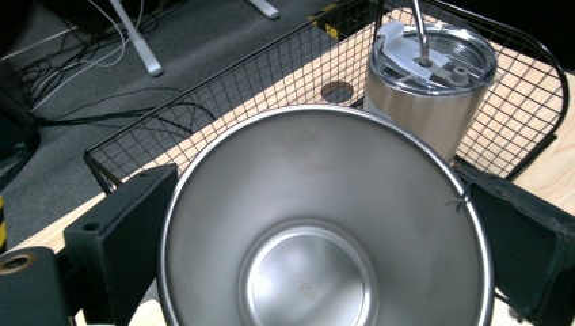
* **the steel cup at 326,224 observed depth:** 11.3 cm
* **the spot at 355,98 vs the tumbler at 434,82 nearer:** the tumbler at 434,82
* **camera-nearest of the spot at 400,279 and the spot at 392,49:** the spot at 400,279
